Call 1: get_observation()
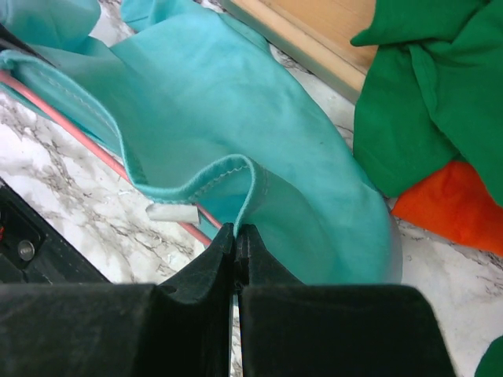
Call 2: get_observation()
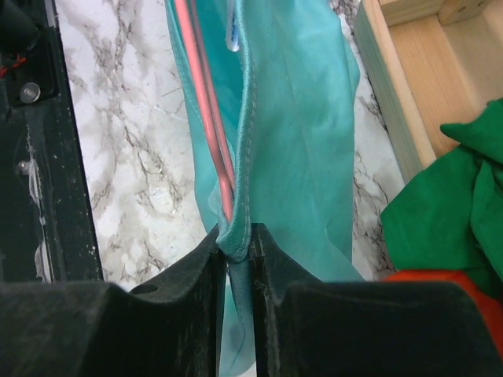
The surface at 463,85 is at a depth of 0.349 metres.
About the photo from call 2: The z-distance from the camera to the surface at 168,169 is 0.383 metres.
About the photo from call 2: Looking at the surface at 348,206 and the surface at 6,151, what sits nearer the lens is the surface at 348,206.
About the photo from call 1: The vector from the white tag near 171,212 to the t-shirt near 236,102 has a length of 0.213 metres.
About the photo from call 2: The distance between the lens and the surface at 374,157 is 0.354 metres.
